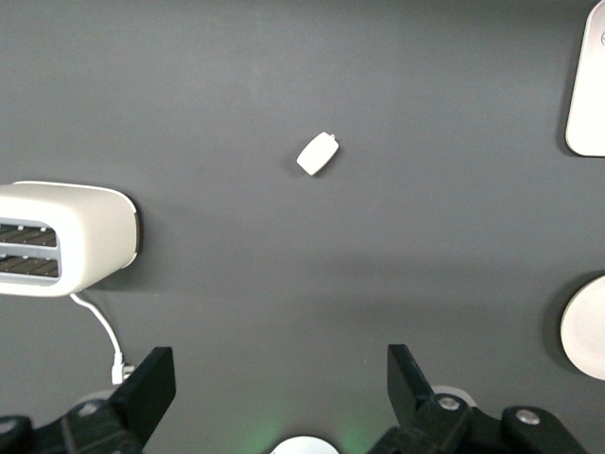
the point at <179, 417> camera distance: 69.6 cm
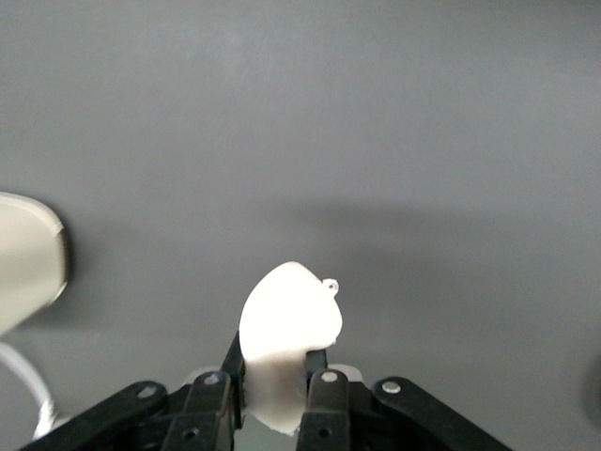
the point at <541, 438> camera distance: 53.2 cm
